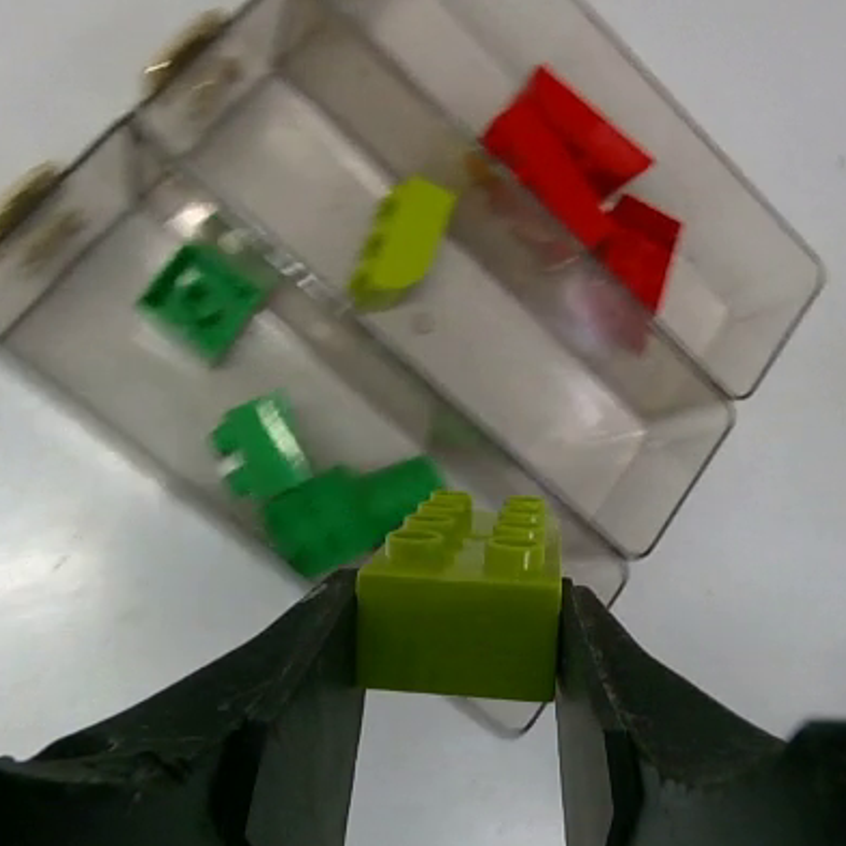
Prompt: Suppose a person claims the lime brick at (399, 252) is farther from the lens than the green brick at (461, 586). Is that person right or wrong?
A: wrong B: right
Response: B

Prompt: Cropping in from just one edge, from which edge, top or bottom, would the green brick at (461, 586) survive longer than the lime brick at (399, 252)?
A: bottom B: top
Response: B

